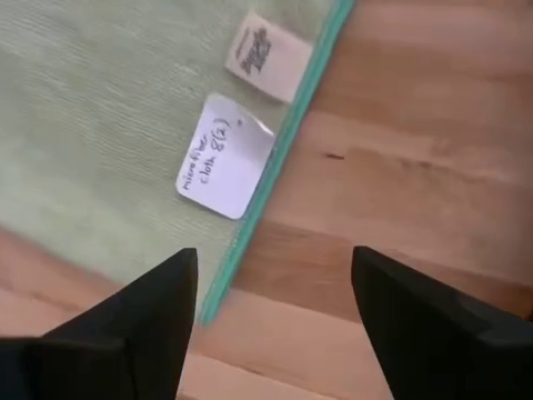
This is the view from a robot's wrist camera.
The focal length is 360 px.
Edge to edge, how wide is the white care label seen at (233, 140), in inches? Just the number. 1.5
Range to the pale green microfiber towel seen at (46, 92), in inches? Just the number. 7.2
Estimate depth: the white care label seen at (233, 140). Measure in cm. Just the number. 17.2
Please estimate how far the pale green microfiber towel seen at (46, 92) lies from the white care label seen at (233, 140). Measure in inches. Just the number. 3.9
